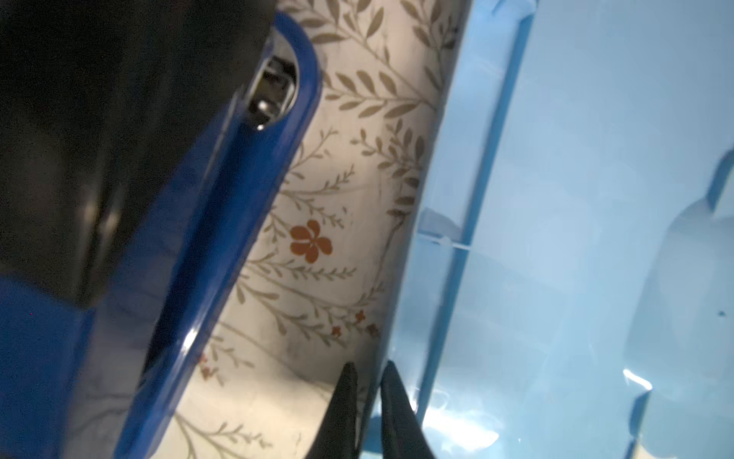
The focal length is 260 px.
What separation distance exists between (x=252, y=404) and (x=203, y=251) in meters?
0.059

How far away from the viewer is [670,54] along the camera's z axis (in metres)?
0.089

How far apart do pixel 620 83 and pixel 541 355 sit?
0.311ft

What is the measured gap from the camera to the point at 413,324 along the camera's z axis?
0.314 ft

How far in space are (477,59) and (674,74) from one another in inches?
2.73

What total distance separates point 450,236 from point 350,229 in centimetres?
3.6

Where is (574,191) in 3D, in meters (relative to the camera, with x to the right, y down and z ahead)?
(0.074, -0.013, 0.092)

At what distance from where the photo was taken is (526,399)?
0.329 ft

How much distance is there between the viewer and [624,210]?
9.3 cm

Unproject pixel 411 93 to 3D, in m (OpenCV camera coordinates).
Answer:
(0.015, -0.044, 0.089)

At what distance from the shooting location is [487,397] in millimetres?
100

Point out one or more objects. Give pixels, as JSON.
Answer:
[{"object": "dark blue stapler", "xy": [199, 199]}]

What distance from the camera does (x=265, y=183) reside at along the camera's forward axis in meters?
0.083

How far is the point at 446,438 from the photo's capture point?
101 millimetres

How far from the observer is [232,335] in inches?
3.71
